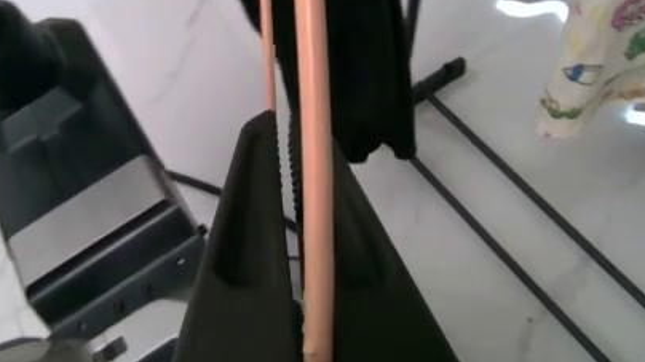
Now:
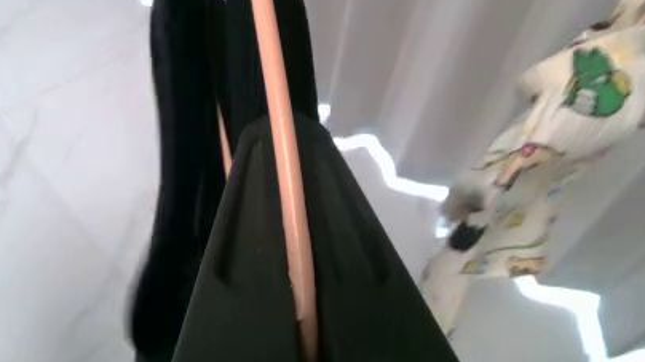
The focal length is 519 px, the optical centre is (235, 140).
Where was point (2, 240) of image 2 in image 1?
[189, 74]
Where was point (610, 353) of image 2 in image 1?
out of view
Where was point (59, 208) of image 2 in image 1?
[239, 49]
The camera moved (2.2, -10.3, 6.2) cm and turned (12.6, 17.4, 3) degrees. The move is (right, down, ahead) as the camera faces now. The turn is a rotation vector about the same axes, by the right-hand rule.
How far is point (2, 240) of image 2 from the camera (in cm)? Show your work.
Same point in image 1: (189, 74)
Lens distortion: small
Corrected for the turn = (189, 74) rotated by (-12.6, -17.4, -3) degrees = (20, 196)
Parallax in y = 196 - 240 = -44 px
Pixels from centre = 196 - 140 = 56 px
Depth = (focal length * move down - pixels from centre * move ahead) / parallax = (519 * (-10.3) - 56 * 6.2) / (-44) = (-5345.7 - 347.2) / (-44) = -5692.9 / (-44) = 129.4 cm
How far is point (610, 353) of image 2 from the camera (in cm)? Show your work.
Same point in image 1: out of view, so can't triangulate
Estimated depth ≈ 111.1 cm
